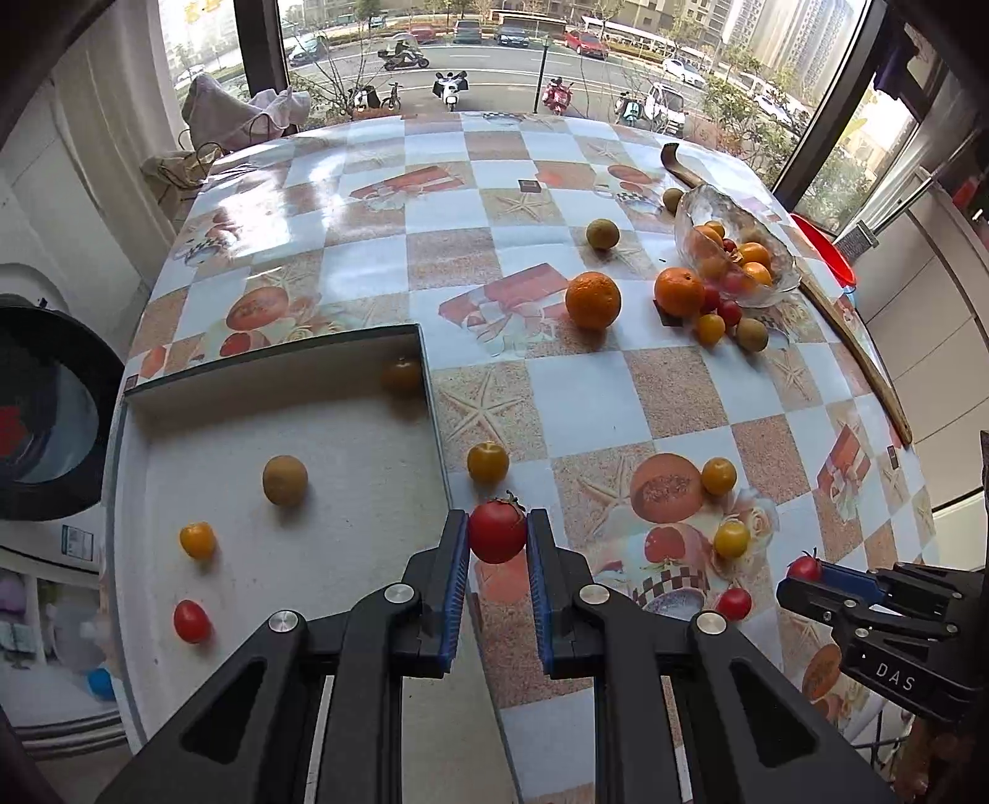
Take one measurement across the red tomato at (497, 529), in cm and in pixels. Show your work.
Real span ≈ 2.2 cm
Edge pixels: (497, 497), (497, 564)
Apparent span = 564 − 497 = 67 px
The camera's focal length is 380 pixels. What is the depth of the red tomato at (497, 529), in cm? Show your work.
Depth = focal length × real span / apparent span = 380 × 2.2 / 67 = 12.5 cm
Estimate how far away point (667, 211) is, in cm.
31.7
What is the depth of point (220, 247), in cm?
25.4
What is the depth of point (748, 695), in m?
0.047
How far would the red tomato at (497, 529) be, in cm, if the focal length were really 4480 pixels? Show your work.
Depth = focal length × real span / apparent span = 4480 × 2.2 / 67 = 147.1 cm
